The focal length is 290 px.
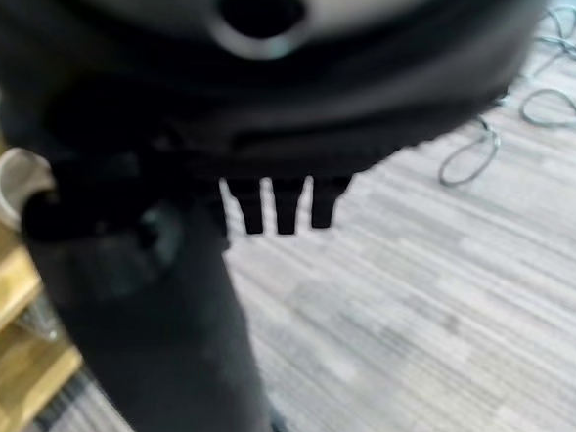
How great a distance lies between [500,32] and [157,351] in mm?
93

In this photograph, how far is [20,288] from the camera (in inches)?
14.25

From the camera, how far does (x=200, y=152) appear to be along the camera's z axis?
62 mm

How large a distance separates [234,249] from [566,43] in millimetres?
996

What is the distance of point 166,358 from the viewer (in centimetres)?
7.0

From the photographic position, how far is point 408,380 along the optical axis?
46.7 centimetres

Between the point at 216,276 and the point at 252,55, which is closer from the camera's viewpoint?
the point at 252,55

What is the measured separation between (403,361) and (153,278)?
0.53m

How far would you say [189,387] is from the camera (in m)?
0.08

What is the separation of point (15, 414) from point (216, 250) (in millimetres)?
601

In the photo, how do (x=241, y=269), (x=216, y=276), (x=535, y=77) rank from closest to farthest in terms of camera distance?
1. (x=216, y=276)
2. (x=241, y=269)
3. (x=535, y=77)

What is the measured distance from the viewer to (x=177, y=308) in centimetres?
6.6

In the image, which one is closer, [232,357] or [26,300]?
[232,357]

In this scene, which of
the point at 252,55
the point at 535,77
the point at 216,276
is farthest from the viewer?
the point at 535,77

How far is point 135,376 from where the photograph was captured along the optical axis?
0.07m

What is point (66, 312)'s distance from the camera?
2.38 inches

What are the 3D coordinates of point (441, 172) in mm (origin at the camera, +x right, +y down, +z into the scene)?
(333, -94, 656)

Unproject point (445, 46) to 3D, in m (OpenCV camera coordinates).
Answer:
(0.026, -0.028, 0.052)

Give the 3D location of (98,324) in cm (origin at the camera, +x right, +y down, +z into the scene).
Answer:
(-4.1, 2.4, 6.2)

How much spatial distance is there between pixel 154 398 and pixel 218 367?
18 millimetres

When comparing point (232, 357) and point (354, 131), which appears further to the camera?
point (232, 357)

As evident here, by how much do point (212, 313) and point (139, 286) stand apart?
2.2cm

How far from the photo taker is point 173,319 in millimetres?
67
